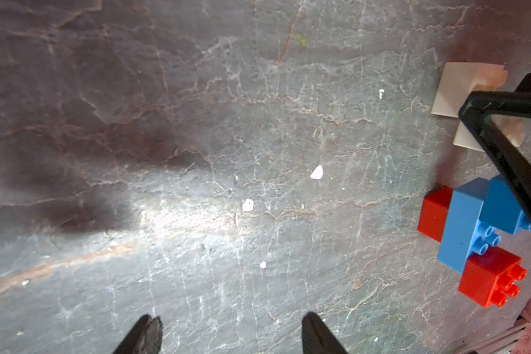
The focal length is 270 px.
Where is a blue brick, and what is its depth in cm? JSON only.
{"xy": [469, 236], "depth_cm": 19.6}
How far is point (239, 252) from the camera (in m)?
0.156
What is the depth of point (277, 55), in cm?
12.6
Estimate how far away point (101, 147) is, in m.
0.107
